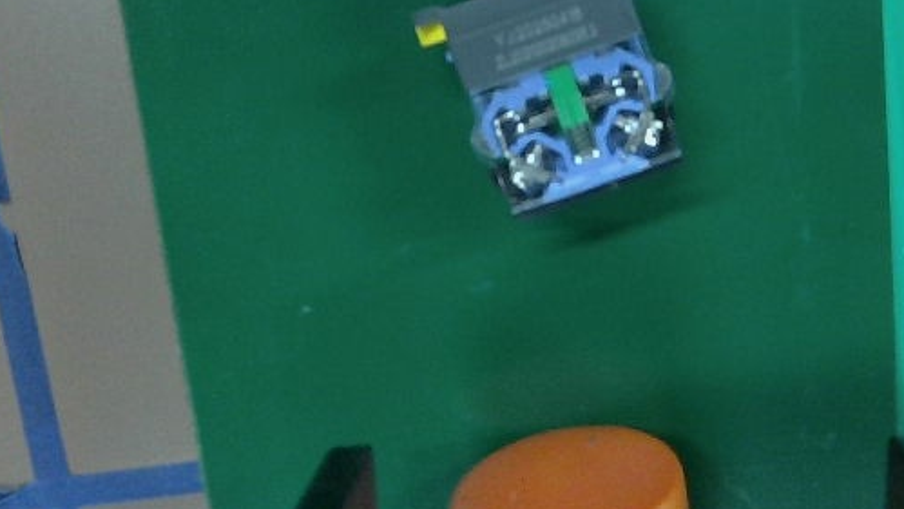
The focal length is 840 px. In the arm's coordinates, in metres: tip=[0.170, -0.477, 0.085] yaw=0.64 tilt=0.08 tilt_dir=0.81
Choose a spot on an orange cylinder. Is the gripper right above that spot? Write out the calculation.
Orange cylinder: pixel (569, 491)
Going straight down, the gripper lands at: (625, 460)
Offset right in the image ≈ -0.011 m
Offset up in the image ≈ -0.004 m
Image right, in the arm's axes = (cos(yaw), sin(yaw)) = (cos(0.64), sin(0.64)) = (0.802, 0.597)
Image up, in the arm's axes = (-sin(yaw), cos(yaw)) = (-0.597, 0.802)
Move = offset right * image right + offset up * image up = -0.011 * (0.802, 0.597) + (-0.004) * (-0.597, 0.802) = (-0.006, -0.010) m
Target = tip + move = (0.170, -0.477) + (-0.006, -0.010) = (0.164, -0.487) m
Distance to move = sqrt((-0.006)^2 + (-0.010)^2) = 0.012 m
Lined up (within 0.02 m)? 0.012 < 0.02, so yes
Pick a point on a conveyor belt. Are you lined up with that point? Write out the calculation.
Conveyor belt: pixel (290, 265)
Going straight down, the gripper lands at: (625, 460)
Offset right in the image ≈ -0.064 m
Offset up in the image ≈ 0.036 m
Image right, in the arm's axes = (cos(yaw), sin(yaw)) = (cos(0.64), sin(0.64)) = (0.802, 0.597)
Image up, in the arm's axes = (-sin(yaw), cos(yaw)) = (-0.597, 0.802)
Move = offset right * image right + offset up * image up = -0.064 * (0.802, 0.597) + 0.036 * (-0.597, 0.802) = (-0.073, -0.009) m
Target = tip + move = (0.170, -0.477) + (-0.073, -0.009) = (0.097, -0.486) m
Distance to move = sqrt((-0.073)^2 + (-0.009)^2) = 0.074 m
Lined up (within 0.02 m)? 0.074 >= 0.02, so no
